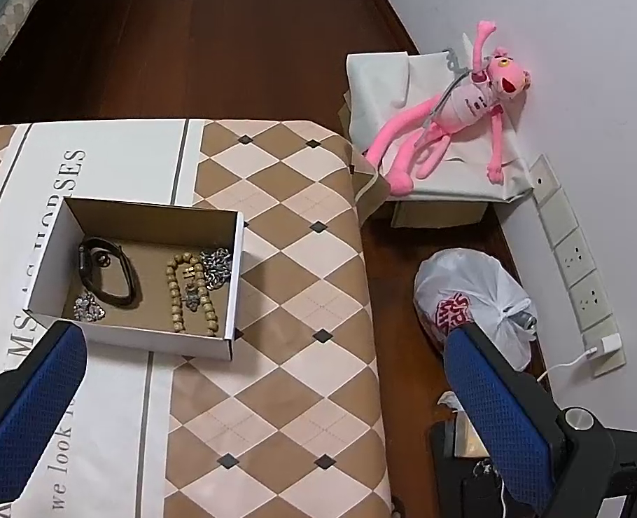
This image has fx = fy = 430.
Give a pixel on a pink plush toy, and its distance along the optical axis in centimeters. -> (450, 111), 86.8 centimeters
Can you tell how far pixel (427, 248) is from the camera? Answer in a sentence. -> It's 99.7 centimeters away.
Locate the white plastic bag and estimate the distance from the camera (centimeters). -> (474, 304), 76.3 centimeters
Find the table and give the pixel. -> (289, 427)
